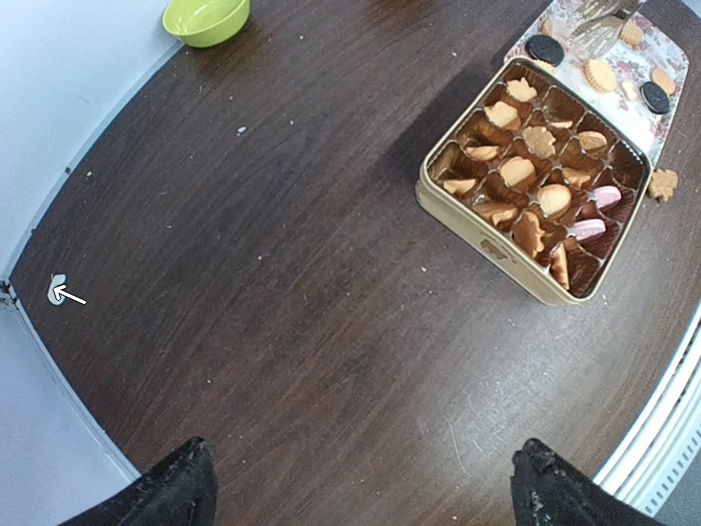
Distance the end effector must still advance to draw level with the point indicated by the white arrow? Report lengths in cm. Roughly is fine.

24 cm.

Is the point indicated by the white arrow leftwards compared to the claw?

Yes.

